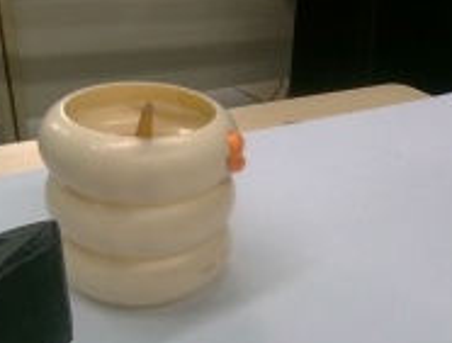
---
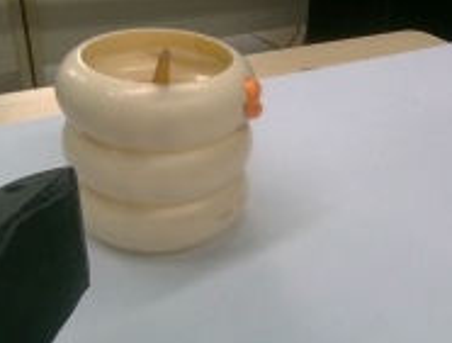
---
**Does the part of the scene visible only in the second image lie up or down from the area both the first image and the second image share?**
down

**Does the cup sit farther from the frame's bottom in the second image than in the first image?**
yes

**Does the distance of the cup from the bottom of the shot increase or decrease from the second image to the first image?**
decrease

